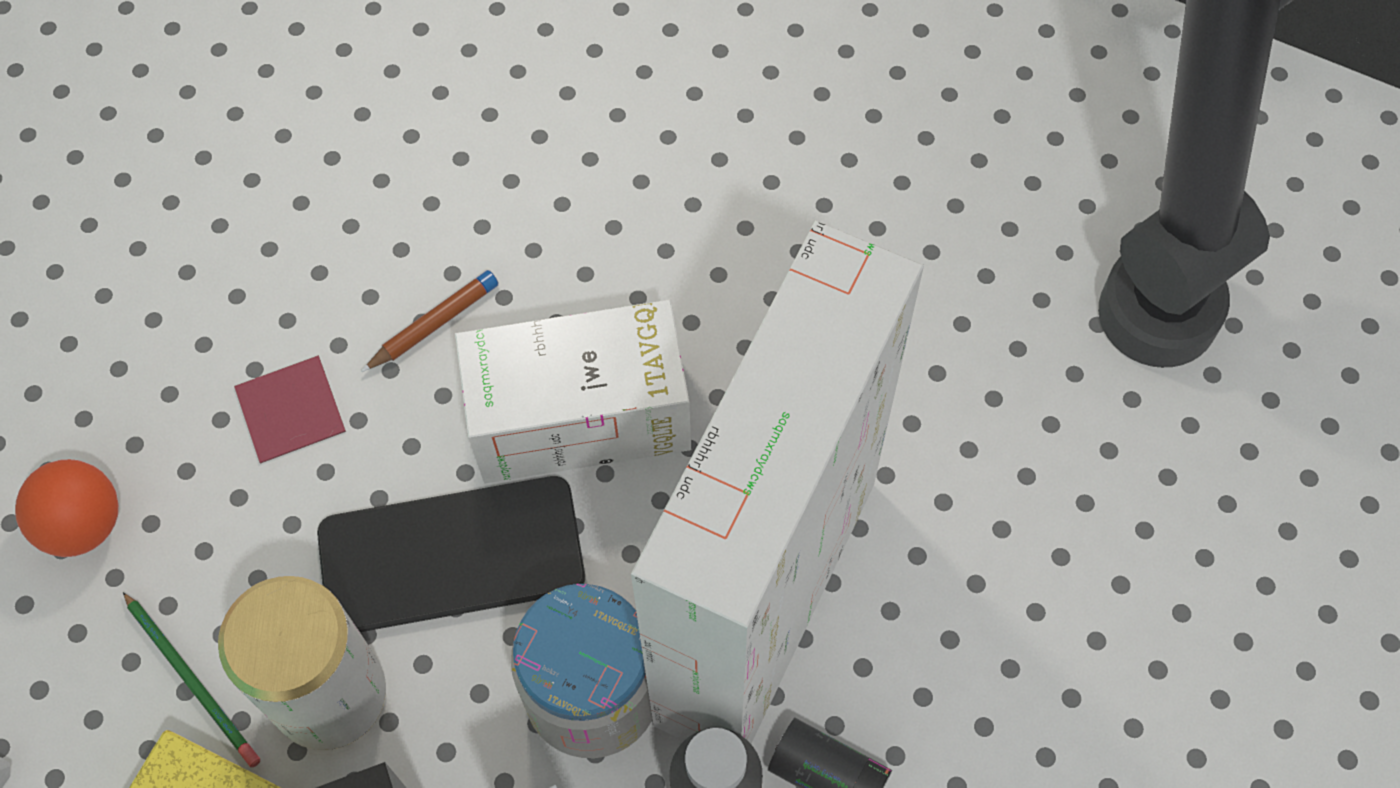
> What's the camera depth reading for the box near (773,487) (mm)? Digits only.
753
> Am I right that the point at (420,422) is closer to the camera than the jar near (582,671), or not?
no
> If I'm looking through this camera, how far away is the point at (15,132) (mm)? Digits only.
1160
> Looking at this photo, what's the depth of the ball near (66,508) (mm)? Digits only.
996
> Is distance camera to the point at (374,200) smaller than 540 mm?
no
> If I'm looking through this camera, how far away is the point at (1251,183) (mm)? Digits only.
1135
